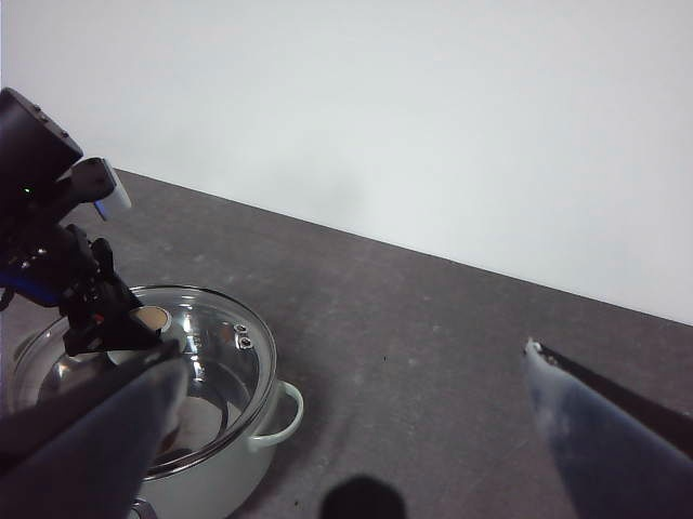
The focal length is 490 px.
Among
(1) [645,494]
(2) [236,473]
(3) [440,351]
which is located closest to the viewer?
(1) [645,494]

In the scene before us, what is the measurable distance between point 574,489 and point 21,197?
368 mm

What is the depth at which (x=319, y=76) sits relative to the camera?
0.789 metres

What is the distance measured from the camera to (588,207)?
30.09 inches

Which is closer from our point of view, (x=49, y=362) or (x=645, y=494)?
(x=645, y=494)

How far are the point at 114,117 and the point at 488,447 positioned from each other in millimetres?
899

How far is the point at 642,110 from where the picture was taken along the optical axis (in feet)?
2.181

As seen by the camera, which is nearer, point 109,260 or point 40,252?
point 40,252

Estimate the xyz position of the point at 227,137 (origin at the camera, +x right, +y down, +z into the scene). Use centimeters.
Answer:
(-23.7, -22.4, 91.1)

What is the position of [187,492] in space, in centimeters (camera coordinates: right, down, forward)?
(-14.2, 20.0, 41.7)

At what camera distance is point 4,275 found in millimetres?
344

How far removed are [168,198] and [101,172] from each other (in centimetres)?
65.1

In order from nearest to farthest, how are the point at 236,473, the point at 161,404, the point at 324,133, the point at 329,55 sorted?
the point at 161,404 < the point at 236,473 < the point at 329,55 < the point at 324,133

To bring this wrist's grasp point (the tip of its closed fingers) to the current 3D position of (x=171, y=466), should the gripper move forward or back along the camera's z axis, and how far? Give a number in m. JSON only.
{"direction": "forward", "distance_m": 0.265}

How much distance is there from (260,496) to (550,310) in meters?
0.542

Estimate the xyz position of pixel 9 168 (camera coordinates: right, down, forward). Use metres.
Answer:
(-0.226, -0.059, 0.319)

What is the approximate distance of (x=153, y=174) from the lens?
1.025 metres

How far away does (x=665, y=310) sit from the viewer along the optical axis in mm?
818

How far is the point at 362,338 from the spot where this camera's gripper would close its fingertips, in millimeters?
596

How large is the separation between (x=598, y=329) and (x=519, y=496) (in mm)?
349

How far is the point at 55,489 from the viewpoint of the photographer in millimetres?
80

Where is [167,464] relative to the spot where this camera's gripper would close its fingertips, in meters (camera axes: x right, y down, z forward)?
(-0.152, 0.142, 0.264)

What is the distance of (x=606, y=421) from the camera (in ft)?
0.312

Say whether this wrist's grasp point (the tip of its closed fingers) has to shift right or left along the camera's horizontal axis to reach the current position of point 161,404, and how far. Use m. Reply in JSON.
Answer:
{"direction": "left", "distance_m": 0.044}

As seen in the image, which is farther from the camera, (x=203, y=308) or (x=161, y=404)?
(x=203, y=308)

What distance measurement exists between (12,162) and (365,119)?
566mm

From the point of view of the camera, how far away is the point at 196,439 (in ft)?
1.752
